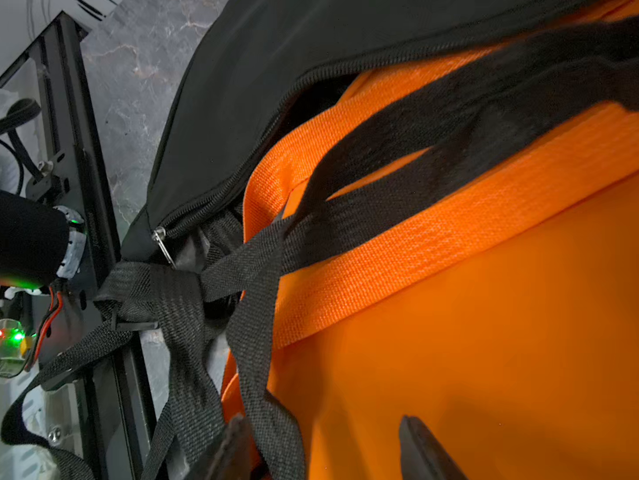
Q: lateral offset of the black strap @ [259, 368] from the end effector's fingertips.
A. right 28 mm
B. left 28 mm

B

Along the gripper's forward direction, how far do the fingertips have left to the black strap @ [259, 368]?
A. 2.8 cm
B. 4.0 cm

A

